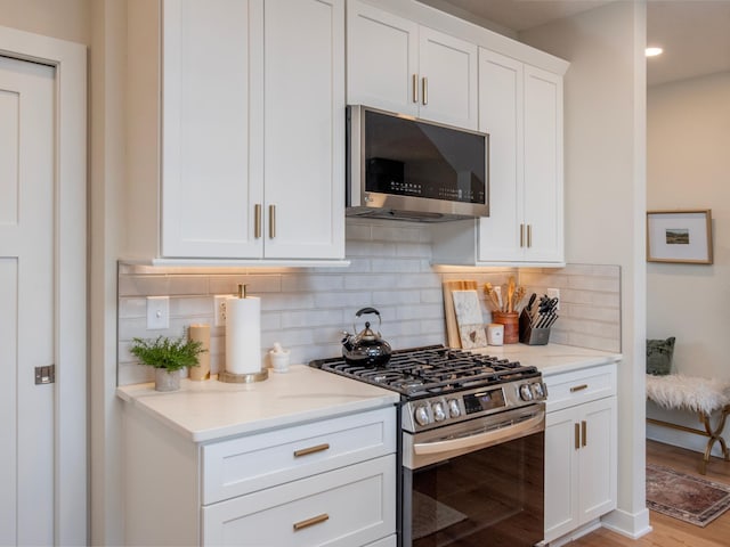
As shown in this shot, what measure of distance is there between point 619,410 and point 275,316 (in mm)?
1826

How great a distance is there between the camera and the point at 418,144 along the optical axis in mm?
2248

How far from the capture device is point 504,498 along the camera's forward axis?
2197 mm

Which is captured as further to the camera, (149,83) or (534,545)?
(534,545)

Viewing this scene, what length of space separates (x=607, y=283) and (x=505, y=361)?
843 millimetres

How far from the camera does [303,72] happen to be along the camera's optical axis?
2018 mm

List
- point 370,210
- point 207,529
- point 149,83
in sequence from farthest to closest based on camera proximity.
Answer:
point 370,210 > point 149,83 > point 207,529

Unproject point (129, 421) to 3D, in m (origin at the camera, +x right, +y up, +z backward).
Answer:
(-0.80, -0.50, -1.90)

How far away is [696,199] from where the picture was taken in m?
4.18

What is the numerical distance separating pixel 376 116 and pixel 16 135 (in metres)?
1.27

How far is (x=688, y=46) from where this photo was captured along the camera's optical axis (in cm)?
356

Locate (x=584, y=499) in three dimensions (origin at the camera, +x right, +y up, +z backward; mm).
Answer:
(1040, -1072, -2643)

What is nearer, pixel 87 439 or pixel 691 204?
pixel 87 439

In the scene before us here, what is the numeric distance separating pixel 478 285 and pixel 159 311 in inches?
68.9

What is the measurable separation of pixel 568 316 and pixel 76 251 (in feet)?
7.95

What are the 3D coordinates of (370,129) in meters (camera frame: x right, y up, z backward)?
(0.02, 0.55, -2.11)

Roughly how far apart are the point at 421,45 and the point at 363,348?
1304 millimetres

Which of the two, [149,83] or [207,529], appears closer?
[207,529]

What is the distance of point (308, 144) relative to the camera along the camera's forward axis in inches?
79.9

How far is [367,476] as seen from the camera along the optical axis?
72.1 inches

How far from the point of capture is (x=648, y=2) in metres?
2.96

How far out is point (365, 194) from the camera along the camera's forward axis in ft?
6.89

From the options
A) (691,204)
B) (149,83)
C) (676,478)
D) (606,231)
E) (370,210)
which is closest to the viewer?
(149,83)
